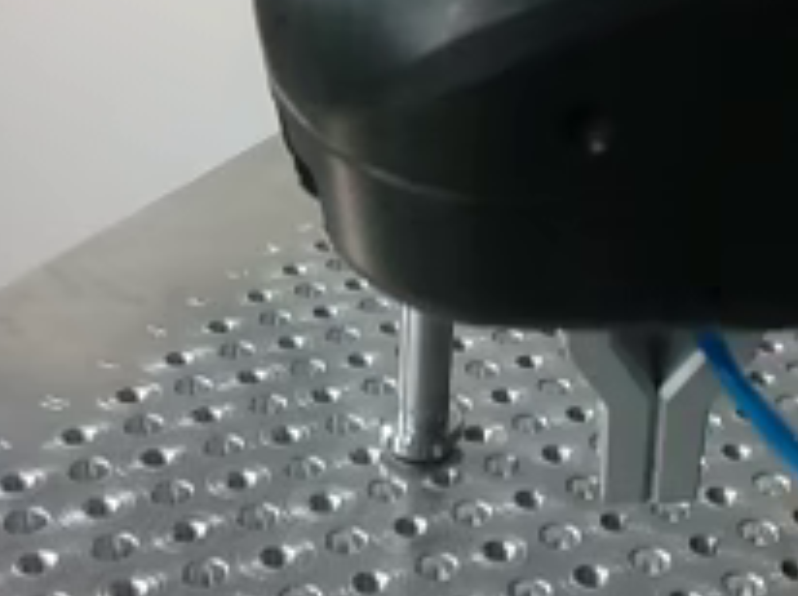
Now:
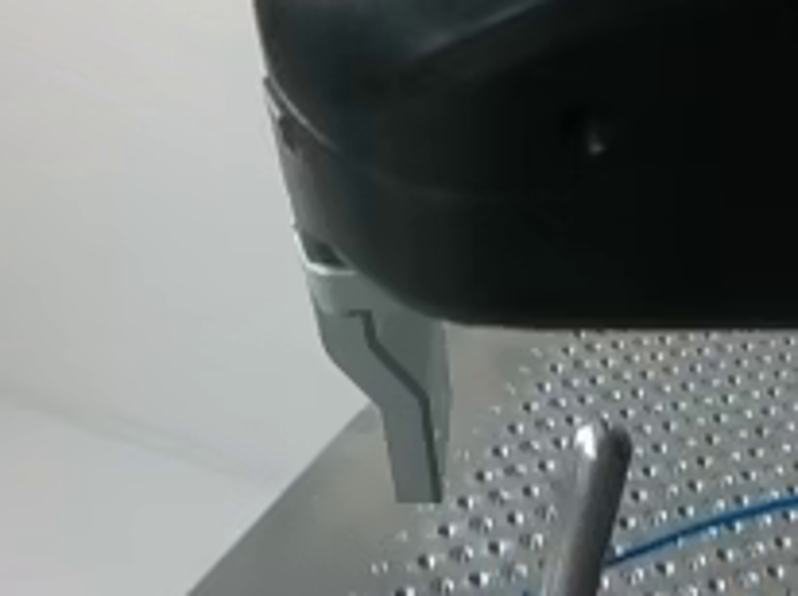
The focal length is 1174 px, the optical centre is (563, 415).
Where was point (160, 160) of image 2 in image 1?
[164, 76]
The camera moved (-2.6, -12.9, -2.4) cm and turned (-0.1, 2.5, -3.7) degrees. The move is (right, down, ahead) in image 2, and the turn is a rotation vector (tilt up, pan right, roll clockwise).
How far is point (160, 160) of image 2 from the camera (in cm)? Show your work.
Match in image 1: (164, 76)
Lens distortion: small
Corrected for the turn = (164, 76) rotated by (0.1, -2.5, 3.7) degrees = (129, 41)
Shift in y = 41 − 160 = -119 px
Pixels from centre = 41 − 415 = -374 px
Depth = (focal length × move down − pixels from centre × move ahead) ÷ shift = (1174 × (-12.9) − (-374) × (-2.4)) ÷ (-119) = (-15144.6 − 897.6) ÷ (-119) = -16042.2 ÷ (-119) = 134.8 cm
